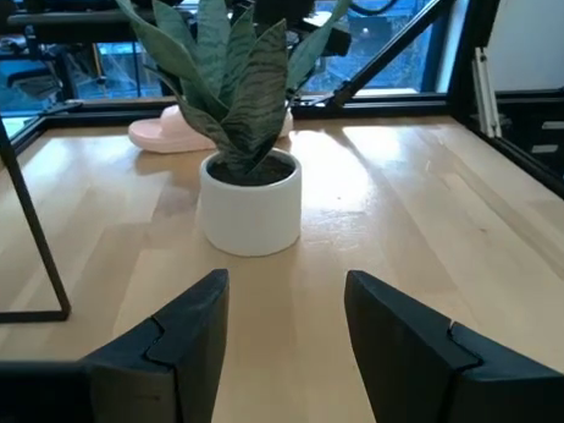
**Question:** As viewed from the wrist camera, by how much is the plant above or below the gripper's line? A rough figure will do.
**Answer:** 5 cm up

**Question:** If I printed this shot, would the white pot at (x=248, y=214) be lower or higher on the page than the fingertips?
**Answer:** Higher

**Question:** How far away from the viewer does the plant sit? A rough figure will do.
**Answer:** 31 cm

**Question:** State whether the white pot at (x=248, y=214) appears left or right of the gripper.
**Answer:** Left

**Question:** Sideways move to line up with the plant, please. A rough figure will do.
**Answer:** 3 cm to the left

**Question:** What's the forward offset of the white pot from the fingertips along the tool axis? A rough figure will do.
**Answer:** 24 cm

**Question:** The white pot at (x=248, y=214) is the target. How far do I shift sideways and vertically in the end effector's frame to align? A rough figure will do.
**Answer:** 2 cm to the left, 6 cm down

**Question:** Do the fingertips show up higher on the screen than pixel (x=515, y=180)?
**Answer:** No

